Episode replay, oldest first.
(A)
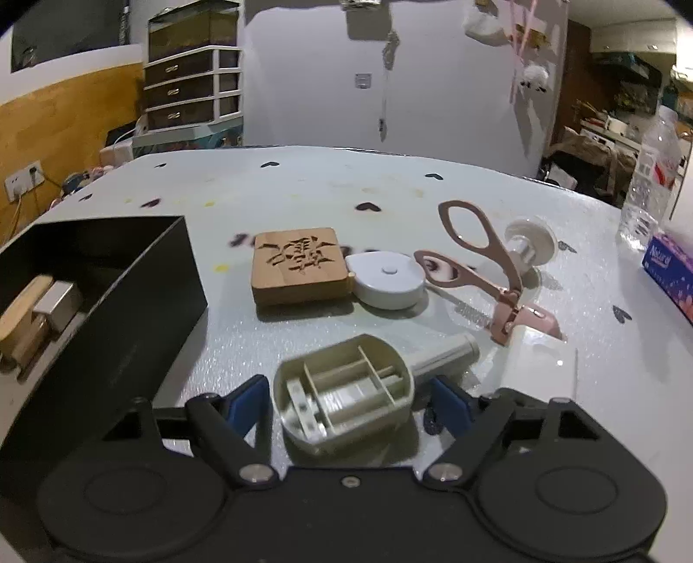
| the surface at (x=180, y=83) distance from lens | 78.5 centimetres |
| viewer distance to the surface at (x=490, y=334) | 19.6 centimetres |
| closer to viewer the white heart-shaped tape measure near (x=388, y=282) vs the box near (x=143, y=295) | the box |
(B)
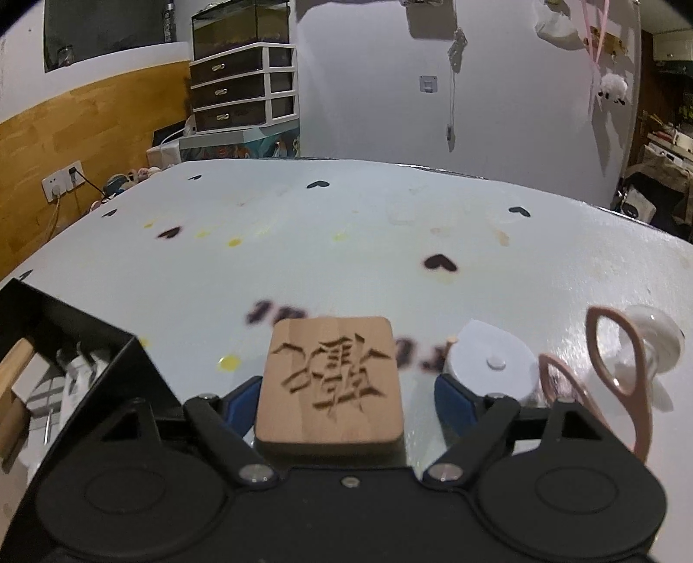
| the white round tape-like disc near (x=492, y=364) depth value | 14.9 centimetres |
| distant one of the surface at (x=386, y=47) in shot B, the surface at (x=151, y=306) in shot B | the surface at (x=386, y=47) in shot B |
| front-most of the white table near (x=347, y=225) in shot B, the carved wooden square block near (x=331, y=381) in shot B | the carved wooden square block |
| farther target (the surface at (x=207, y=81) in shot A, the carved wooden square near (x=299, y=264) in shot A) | the surface at (x=207, y=81) in shot A |
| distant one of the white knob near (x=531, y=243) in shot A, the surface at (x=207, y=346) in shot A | the white knob near (x=531, y=243) in shot A |
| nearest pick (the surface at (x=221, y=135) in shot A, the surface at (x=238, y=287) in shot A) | the surface at (x=238, y=287) in shot A |
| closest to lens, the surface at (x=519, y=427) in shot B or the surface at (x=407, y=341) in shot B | the surface at (x=519, y=427) in shot B |
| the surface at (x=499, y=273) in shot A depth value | 25.2 centimetres |
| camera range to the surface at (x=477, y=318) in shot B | 20.0 centimetres |
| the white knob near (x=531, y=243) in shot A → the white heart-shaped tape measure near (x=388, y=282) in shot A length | 13.3 centimetres |
